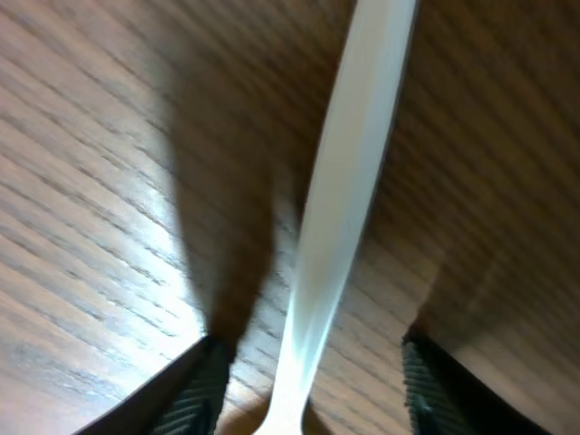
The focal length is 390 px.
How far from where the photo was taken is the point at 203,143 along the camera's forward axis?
0.073m

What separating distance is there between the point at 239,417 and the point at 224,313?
36 mm

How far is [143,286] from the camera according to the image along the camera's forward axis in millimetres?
89

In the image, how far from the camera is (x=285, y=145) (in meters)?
0.073

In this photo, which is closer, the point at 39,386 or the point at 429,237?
the point at 429,237

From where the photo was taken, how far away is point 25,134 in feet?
0.246

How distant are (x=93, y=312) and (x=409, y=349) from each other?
74 millimetres

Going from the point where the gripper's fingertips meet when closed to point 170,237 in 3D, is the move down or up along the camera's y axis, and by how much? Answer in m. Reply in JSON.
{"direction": "up", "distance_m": 0.030}

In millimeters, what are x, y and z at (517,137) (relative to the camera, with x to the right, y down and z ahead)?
(42, -15, 69)

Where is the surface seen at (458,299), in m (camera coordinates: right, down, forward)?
(0.038, 0.018, 0.086)

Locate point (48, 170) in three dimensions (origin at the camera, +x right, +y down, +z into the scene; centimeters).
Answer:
(-4.6, -0.9, 7.8)

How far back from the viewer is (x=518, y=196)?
0.243 ft

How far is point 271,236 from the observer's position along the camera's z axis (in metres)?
0.081

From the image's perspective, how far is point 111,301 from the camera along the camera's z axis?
92 millimetres

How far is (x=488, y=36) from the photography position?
62mm

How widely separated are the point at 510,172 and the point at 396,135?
2.3cm

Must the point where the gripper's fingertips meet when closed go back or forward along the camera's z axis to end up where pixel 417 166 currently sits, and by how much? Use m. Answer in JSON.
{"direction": "back", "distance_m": 0.022}

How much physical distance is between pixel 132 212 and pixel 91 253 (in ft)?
0.049

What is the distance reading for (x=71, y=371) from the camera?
0.103 meters

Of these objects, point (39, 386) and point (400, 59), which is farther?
point (39, 386)

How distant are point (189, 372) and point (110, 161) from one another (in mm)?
43

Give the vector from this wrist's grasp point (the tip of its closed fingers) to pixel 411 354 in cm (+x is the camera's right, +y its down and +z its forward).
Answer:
(2.3, -0.3, -0.8)

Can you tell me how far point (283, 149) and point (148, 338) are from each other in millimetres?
58

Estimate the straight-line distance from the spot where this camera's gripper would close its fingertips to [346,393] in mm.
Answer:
17
